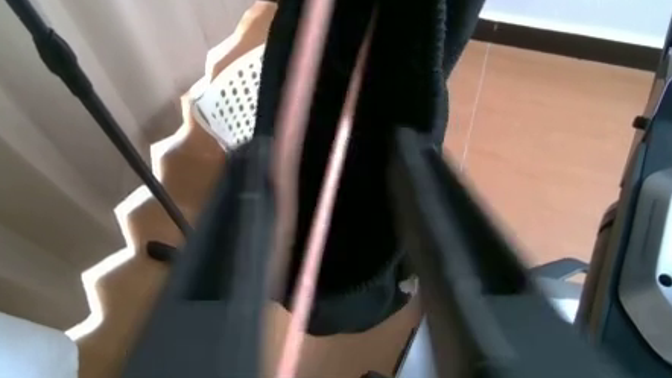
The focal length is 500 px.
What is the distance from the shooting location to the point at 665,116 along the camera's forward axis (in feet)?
1.264

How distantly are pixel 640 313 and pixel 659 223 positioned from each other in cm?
6.0

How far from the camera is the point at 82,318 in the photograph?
118.2 cm

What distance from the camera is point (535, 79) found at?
1561mm

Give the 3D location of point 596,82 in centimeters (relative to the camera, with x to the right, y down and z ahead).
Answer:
(77.9, -32.4, 153.6)

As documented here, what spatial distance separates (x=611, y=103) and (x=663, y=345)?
1.383 meters

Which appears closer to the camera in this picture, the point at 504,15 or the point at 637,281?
the point at 637,281

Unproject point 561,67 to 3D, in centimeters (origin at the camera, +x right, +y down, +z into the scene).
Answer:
(69.4, -38.1, 157.3)

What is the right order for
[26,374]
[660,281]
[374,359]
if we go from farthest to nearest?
1. [374,359]
2. [26,374]
3. [660,281]

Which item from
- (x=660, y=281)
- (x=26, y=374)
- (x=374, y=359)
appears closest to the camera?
(x=660, y=281)

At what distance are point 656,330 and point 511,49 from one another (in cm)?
147.7

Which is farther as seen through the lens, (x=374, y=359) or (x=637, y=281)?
(x=374, y=359)

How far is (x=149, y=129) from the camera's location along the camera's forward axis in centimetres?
125.2

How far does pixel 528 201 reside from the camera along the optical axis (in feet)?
4.527

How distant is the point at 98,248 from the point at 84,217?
0.381 feet

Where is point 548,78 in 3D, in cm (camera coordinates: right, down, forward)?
(64.7, -34.5, 155.9)

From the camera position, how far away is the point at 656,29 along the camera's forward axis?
140.2 cm

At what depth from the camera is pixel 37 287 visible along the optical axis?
3.271 feet

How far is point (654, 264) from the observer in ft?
1.068

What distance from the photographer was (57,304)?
107.3cm

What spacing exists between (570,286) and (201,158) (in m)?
0.989

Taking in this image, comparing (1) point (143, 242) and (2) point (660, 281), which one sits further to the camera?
(1) point (143, 242)

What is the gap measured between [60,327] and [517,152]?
1.289 meters
